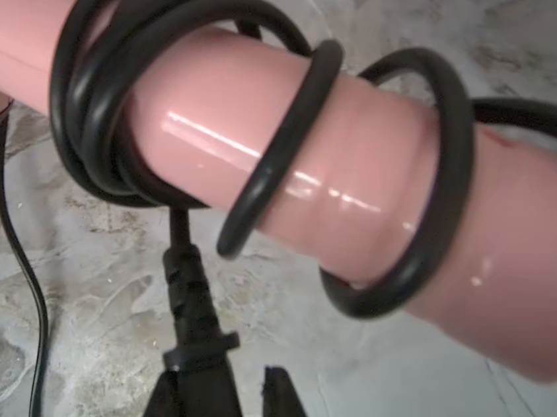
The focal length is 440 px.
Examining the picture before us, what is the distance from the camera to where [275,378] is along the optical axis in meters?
0.093

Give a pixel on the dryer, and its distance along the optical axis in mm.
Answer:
[201, 144], 83 mm

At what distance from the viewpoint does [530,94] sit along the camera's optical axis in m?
0.202

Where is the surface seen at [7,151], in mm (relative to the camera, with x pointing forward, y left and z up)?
(259, 171, 33)

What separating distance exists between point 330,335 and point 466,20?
149 millimetres

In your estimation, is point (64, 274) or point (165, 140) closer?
point (165, 140)

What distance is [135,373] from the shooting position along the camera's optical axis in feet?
0.791

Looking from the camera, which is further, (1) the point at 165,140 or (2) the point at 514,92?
(2) the point at 514,92

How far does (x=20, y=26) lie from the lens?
0.286ft

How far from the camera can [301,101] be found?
0.077m

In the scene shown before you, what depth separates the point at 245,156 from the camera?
3.22 inches

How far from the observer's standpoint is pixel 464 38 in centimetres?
20.6

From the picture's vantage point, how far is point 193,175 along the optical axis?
86 mm

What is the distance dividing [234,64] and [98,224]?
0.191 metres

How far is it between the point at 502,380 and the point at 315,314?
0.255ft

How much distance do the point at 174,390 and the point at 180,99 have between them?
5.1 cm

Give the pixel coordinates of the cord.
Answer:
[88,104]

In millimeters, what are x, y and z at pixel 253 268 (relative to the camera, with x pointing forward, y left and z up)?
(227, 14, -26)

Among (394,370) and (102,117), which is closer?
(102,117)
